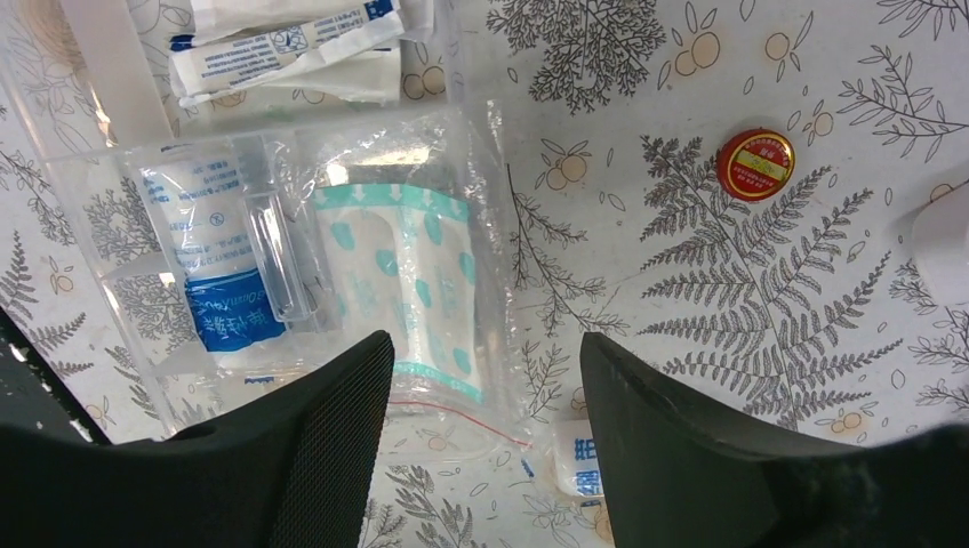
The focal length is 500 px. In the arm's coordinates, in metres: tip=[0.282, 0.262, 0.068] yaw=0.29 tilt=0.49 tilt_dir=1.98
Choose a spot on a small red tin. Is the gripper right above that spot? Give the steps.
Small red tin: at (755, 160)
Going straight down, the gripper lands at: (497, 267)
Offset right in the image ≈ 0.093 m
Offset up in the image ≈ 0.046 m
Image right, in the arm's axes = (cos(yaw), sin(yaw)) = (cos(0.29), sin(0.29)) = (0.958, 0.286)
Image up, in the arm's axes = (-sin(yaw), cos(yaw)) = (-0.286, 0.958)
Move = offset right · image right + offset up · image up = 0.093 · (0.958, 0.286) + 0.046 · (-0.286, 0.958) = (0.076, 0.071) m
Target = tip + move = (0.282, 0.262) + (0.076, 0.071) = (0.358, 0.333) m
Distance to move = √(0.076² + 0.071²) = 0.104 m
Lined up (within 0.02 m)? 0.104 ≥ 0.02, so no
